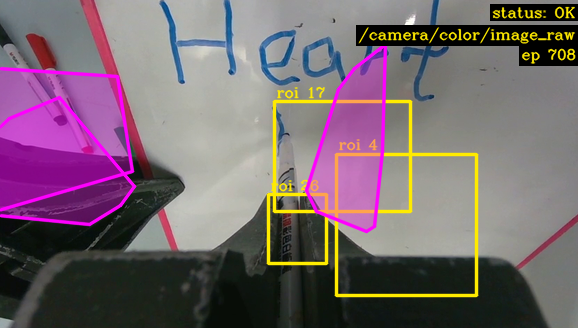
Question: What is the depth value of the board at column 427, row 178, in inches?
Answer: 8.4 in

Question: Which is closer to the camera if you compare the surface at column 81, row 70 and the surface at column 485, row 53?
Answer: the surface at column 485, row 53

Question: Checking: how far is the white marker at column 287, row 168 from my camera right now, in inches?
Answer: 6.0 in

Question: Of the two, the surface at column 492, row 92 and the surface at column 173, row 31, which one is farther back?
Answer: the surface at column 492, row 92

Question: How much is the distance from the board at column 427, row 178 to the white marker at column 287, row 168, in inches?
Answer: 4.6 in

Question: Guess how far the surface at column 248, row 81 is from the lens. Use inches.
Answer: 6.3 in

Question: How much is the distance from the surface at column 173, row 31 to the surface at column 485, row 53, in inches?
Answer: 6.2 in

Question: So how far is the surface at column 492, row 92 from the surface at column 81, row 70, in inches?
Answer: 15.2 in

